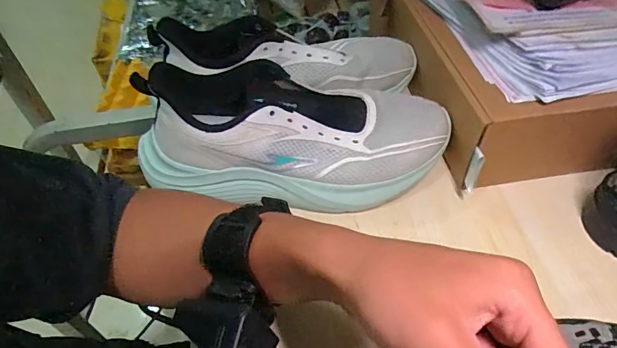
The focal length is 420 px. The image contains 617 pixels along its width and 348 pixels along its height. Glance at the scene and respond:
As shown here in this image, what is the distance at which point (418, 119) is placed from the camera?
0.379m

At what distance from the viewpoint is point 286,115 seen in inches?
13.85

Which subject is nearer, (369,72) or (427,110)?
(427,110)

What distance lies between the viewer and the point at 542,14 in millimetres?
379

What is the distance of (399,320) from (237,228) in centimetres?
12.0

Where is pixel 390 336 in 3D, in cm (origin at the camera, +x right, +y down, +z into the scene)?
(3.4, 6.8, 17.4)

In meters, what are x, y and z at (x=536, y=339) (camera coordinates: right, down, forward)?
(0.095, 0.069, 0.173)

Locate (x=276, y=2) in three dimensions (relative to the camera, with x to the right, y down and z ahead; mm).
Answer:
(-96, -516, 1251)

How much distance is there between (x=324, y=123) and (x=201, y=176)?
0.387ft

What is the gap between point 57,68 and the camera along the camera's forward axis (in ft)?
5.212

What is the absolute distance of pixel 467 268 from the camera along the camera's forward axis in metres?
0.191

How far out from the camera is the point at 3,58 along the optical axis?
0.671 metres

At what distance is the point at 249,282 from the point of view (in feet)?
0.835

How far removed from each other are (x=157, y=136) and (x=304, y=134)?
12.6cm

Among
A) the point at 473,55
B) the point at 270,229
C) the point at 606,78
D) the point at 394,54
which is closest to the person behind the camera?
the point at 270,229

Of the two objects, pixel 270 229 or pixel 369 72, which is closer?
pixel 270 229

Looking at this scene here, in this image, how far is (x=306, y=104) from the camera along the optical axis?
1.200 ft

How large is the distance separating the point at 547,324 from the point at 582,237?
0.775ft

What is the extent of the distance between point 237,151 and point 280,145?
37mm

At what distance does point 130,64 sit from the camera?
982 millimetres

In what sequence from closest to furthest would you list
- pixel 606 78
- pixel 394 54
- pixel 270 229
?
pixel 270 229 → pixel 606 78 → pixel 394 54

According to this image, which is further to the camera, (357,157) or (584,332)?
(357,157)

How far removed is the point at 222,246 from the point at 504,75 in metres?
0.283
